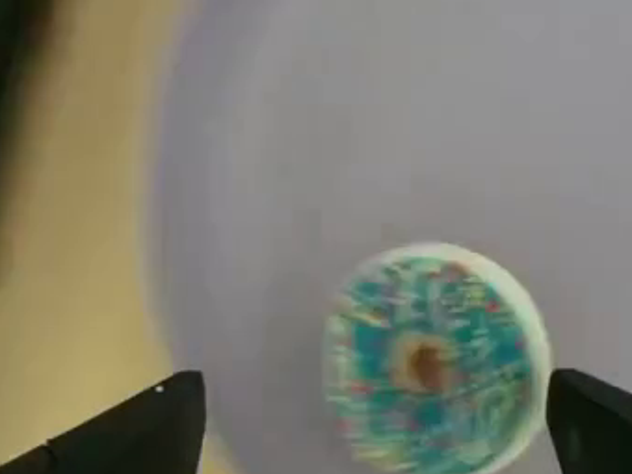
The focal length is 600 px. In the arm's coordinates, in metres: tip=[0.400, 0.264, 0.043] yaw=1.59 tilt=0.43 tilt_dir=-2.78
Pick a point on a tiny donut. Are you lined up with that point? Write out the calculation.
Tiny donut: at (434, 365)
Spot straight below the gripper: (386, 393)
Error right in the image ≈ 0.010 m
Error up in the image ≈ 0.006 m
Image right, in the arm's axes = (cos(yaw), sin(yaw)) = (cos(1.59), sin(1.59)) = (-0.019, 1.000)
Image up, in the arm's axes = (-sin(yaw), cos(yaw)) = (-1.000, -0.019)
Move = error right × image right + error up × image up = 0.010 × (-0.019, 1.000) + 0.006 × (-1.000, -0.019) = (-0.006, 0.010) m
Target = tip + move = (0.400, 0.264) + (-0.006, 0.010) = (0.394, 0.274) m
Length of the move = √((-0.006)² + 0.010²) = 0.012 m
Lined up (within 0.02 m)? 0.012 < 0.02, so yes
